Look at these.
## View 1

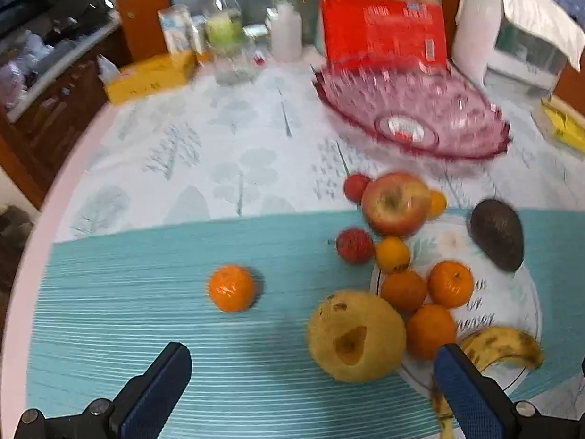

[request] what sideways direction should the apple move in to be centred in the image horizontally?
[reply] left
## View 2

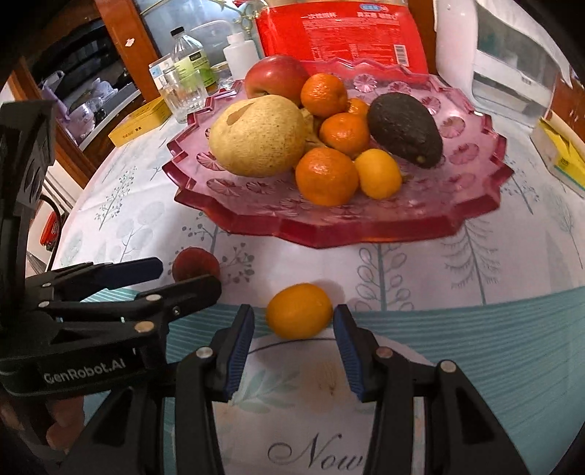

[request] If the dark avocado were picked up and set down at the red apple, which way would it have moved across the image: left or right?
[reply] left
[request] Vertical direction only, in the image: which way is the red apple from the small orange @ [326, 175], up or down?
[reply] up
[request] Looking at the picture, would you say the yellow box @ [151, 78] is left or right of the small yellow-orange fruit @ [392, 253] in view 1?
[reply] left
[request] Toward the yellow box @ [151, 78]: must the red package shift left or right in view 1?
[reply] left
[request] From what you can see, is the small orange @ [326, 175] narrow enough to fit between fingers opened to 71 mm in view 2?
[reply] Yes.
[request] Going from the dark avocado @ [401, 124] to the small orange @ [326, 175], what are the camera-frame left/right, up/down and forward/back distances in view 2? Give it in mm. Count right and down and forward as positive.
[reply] [-61, +50, -7]
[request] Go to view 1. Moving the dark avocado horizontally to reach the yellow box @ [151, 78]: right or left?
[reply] left
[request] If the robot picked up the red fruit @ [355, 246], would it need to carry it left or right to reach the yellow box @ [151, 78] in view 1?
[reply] left
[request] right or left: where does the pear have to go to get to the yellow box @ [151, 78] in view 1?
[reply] left
